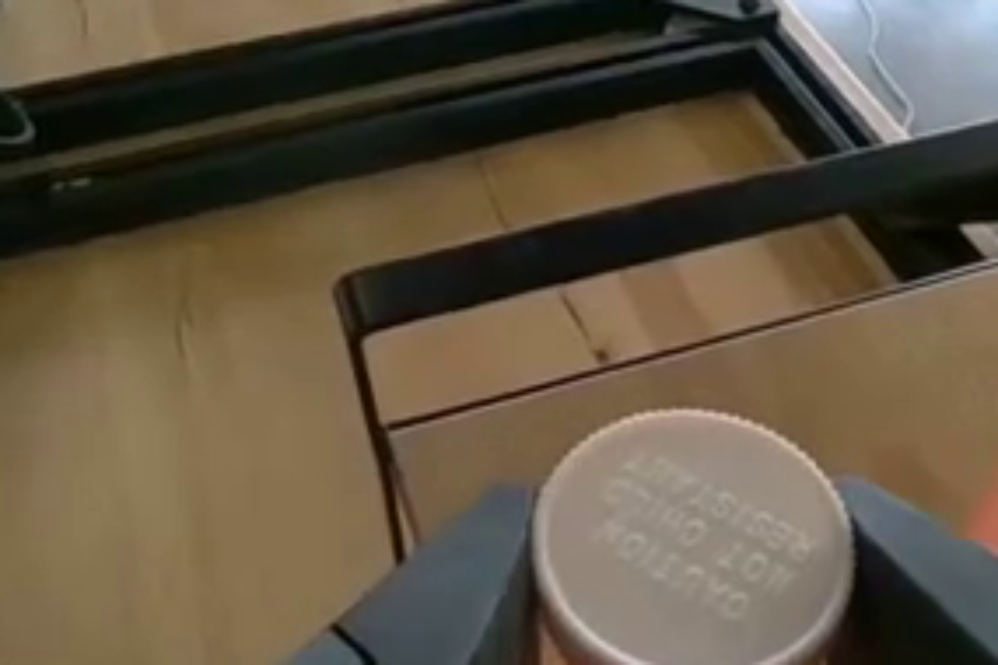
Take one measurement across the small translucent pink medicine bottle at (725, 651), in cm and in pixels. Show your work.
True size ≈ 2.1 cm
Edges: (558, 651), (824, 651)
Apparent size = 824 − 558 = 266 px
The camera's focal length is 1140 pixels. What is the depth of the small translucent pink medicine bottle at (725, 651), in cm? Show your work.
Depth = focal length × true size / apparent size = 1140 × 2.1 / 266 = 9.0 cm
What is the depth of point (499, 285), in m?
0.158
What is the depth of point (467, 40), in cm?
47.5
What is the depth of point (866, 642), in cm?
9.0
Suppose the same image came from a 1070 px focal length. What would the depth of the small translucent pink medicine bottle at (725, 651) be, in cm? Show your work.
Depth = focal length × true size / apparent size = 1070 × 2.1 / 266 = 8.4 cm
